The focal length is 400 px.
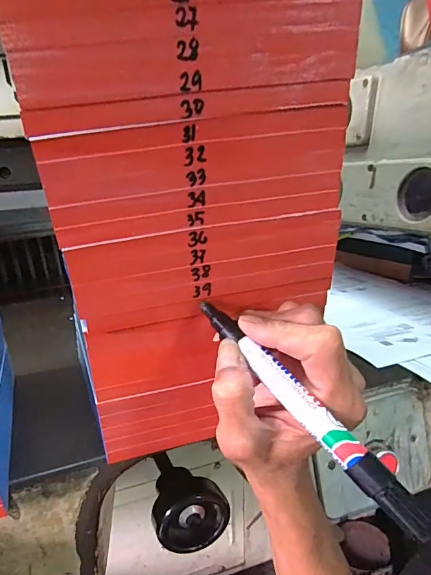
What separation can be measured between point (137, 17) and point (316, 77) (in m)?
0.091

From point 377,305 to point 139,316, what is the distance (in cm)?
41.8

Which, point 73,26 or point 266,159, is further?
point 266,159

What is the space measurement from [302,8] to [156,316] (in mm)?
161

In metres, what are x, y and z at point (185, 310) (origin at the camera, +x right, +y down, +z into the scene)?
(-0.020, 0.016, 0.248)

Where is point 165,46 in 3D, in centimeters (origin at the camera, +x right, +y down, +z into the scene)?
(-2.4, -10.3, 20.0)

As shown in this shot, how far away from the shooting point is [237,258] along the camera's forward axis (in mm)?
251

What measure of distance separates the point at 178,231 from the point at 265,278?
0.066m

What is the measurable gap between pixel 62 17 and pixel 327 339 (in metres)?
0.180

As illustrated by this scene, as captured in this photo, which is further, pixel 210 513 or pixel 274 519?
pixel 210 513

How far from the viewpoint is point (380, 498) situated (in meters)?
0.183

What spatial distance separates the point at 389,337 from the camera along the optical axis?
464 millimetres

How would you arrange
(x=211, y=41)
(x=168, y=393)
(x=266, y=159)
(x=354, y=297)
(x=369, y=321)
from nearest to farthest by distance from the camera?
1. (x=211, y=41)
2. (x=266, y=159)
3. (x=168, y=393)
4. (x=369, y=321)
5. (x=354, y=297)

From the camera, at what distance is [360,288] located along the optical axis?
0.646 meters

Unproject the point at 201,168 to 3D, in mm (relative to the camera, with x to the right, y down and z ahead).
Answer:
(-9, -59, 226)

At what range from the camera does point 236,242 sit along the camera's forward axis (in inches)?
9.73

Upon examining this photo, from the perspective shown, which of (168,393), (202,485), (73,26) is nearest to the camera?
(73,26)

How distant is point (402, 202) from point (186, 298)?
1.136 feet

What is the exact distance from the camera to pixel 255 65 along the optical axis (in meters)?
0.218

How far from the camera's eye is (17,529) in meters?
0.238

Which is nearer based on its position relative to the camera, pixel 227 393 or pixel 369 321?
pixel 227 393

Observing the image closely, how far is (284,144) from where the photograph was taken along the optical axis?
0.782 ft

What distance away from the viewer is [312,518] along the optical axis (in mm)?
264
